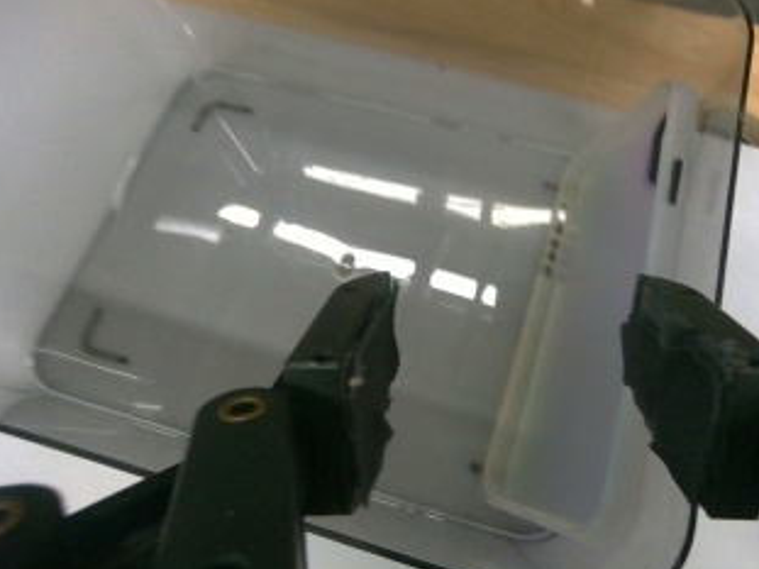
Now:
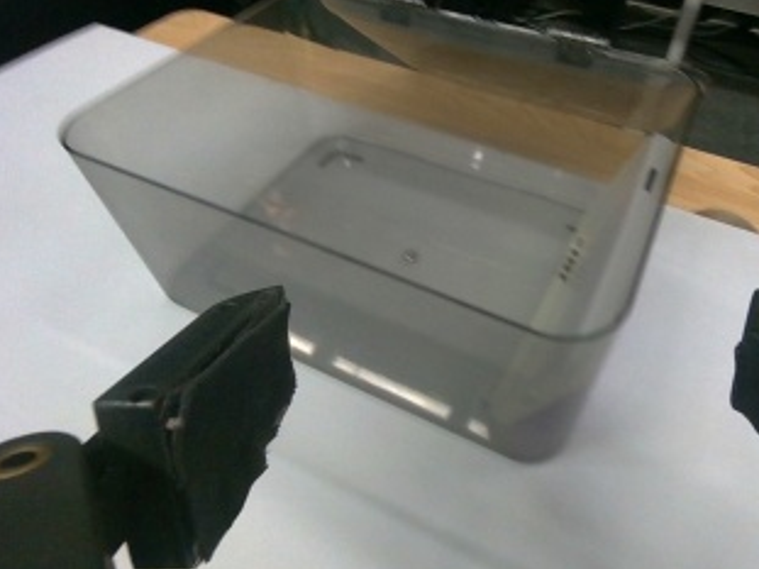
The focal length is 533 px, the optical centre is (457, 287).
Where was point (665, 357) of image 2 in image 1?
hidden
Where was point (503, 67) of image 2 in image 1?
out of view
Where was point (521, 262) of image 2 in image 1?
[492, 250]
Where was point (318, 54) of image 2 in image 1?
out of view
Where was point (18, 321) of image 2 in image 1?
out of view
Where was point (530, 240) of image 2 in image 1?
[500, 213]
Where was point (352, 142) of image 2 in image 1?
[232, 81]
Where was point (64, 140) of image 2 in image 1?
out of view
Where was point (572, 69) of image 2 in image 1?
out of view
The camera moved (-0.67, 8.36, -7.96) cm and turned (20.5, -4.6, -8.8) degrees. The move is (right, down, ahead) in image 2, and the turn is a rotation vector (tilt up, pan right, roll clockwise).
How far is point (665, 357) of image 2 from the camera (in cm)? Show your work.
In image 1: hidden, so can't triangulate
Estimated depth ~ 26.2 cm
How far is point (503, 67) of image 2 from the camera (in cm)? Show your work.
In image 1: out of view, so can't triangulate
Estimated depth ~ 29.0 cm
